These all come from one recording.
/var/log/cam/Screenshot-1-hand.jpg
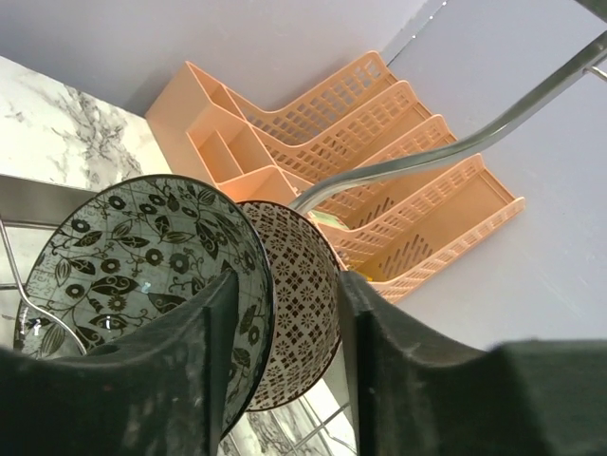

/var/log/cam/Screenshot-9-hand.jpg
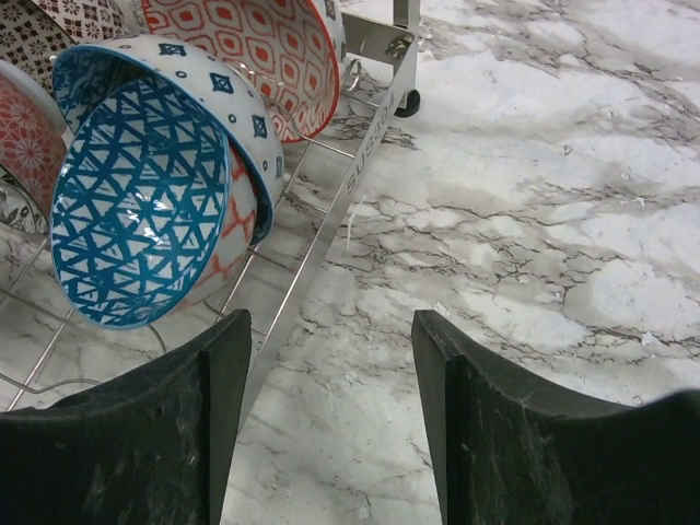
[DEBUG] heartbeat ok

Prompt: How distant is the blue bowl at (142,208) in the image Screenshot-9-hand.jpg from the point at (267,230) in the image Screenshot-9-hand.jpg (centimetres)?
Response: 7.9 centimeters.

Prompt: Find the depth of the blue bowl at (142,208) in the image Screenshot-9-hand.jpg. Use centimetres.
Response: 24.1 centimeters.

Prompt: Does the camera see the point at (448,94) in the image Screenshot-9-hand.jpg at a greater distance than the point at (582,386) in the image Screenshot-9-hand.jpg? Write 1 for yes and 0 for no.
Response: 1

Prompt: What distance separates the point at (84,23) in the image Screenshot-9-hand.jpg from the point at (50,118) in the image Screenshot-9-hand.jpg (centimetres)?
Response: 5.4 centimeters.

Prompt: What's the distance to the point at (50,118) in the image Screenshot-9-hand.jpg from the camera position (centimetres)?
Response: 23.1 centimeters.

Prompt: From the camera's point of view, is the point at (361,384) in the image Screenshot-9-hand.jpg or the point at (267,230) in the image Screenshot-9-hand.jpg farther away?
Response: The point at (361,384) in the image Screenshot-9-hand.jpg.

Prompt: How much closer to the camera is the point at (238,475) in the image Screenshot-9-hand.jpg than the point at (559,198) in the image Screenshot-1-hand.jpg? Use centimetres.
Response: 26.4 centimeters.

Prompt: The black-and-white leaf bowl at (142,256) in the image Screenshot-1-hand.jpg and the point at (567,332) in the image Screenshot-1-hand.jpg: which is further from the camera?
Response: The point at (567,332) in the image Screenshot-1-hand.jpg.

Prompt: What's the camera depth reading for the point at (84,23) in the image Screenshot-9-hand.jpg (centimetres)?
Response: 21.6 centimeters.

